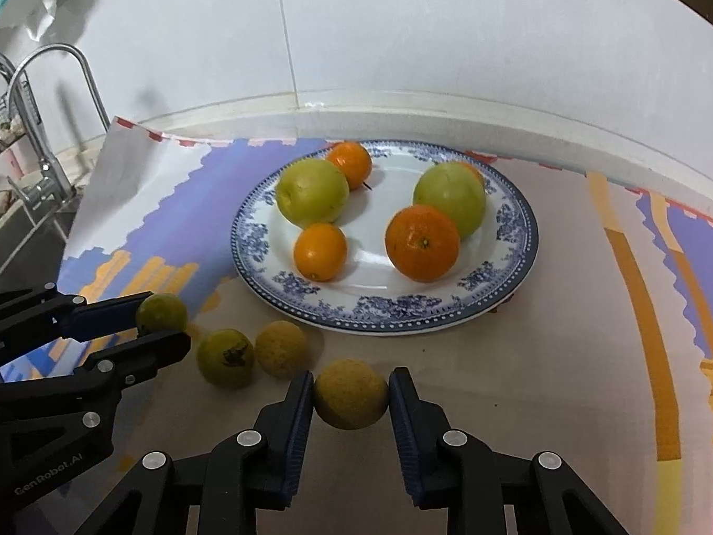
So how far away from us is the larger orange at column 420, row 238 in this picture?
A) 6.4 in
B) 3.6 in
A) 6.4 in
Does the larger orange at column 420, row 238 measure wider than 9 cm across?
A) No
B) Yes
A) No
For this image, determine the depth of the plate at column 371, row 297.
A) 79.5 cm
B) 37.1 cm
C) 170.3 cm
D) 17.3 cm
D) 17.3 cm
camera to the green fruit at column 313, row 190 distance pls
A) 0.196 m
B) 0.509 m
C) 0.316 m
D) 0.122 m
A) 0.196 m
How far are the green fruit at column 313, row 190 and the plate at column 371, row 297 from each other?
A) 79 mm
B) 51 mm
A) 79 mm
